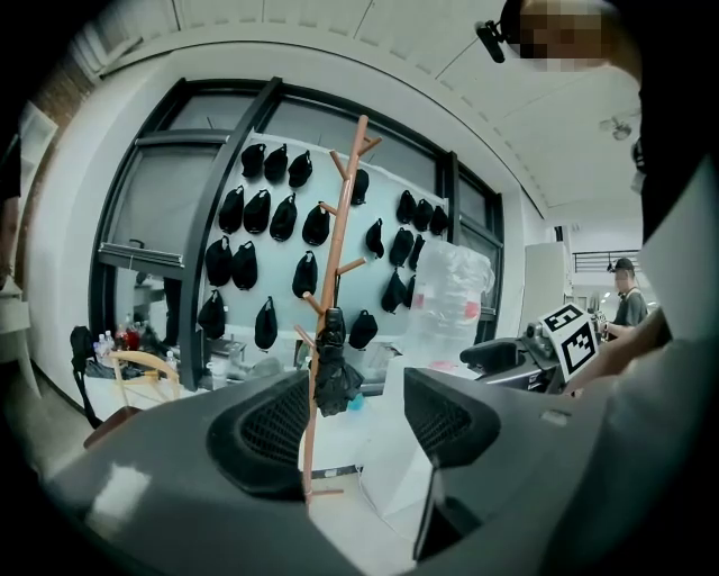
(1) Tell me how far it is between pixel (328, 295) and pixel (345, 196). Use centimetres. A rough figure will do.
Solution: About 29 centimetres, straight-line.
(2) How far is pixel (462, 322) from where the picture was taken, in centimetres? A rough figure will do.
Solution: 52 centimetres, roughly.
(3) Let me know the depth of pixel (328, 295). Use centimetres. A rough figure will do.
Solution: About 44 centimetres from the camera.
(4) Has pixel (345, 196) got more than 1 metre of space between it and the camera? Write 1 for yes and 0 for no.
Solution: 0
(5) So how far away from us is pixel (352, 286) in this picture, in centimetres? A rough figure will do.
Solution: It's about 108 centimetres away.
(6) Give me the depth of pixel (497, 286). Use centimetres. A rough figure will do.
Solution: 162 centimetres from the camera.
